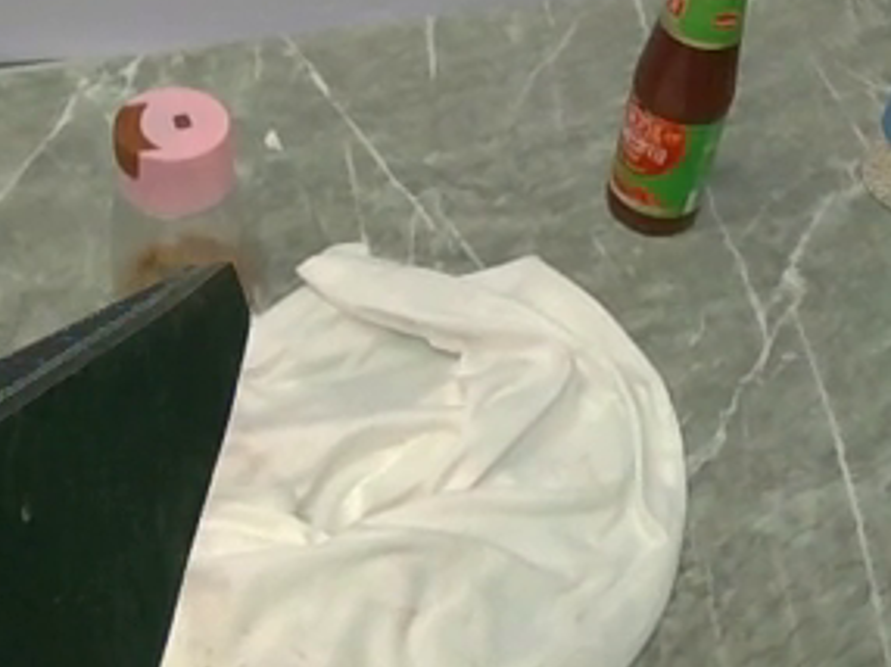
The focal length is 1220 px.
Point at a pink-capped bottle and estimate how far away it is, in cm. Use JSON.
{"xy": [182, 219], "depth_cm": 52.1}
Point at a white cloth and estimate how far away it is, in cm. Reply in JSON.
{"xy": [437, 540], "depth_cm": 48.0}
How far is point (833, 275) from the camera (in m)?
0.675
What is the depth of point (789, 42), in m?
0.836
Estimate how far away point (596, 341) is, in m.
0.583
